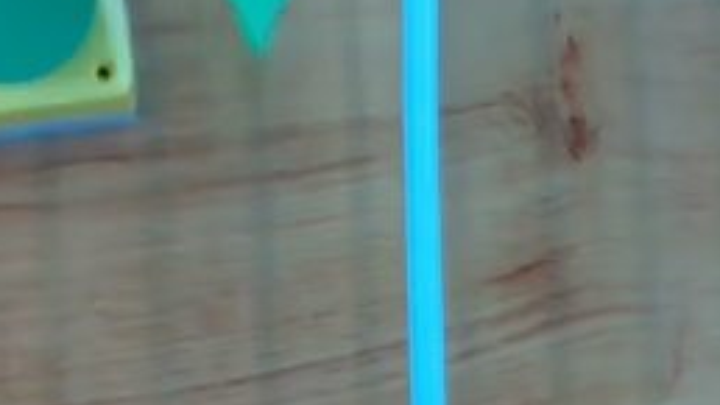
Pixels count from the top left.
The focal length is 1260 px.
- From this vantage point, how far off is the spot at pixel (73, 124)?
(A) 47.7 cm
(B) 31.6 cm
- (A) 47.7 cm
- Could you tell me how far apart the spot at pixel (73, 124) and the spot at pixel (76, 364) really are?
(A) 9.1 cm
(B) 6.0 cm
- (A) 9.1 cm
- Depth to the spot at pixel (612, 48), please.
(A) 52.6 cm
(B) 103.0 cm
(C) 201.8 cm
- (A) 52.6 cm
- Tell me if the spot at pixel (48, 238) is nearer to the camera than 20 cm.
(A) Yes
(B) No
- (B) No
